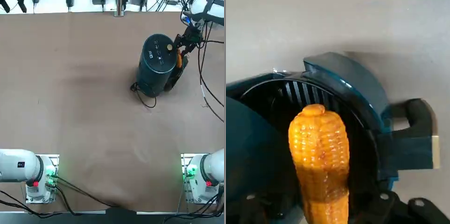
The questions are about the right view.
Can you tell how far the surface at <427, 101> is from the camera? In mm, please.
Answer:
264 millimetres
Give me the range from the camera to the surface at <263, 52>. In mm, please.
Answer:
311 millimetres
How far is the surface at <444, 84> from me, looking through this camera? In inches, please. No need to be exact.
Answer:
10 inches
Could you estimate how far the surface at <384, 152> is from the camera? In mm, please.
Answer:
174 millimetres
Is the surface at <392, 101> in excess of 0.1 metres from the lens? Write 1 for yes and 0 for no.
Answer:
1
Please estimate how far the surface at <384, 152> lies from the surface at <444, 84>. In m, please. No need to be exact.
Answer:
0.15 metres
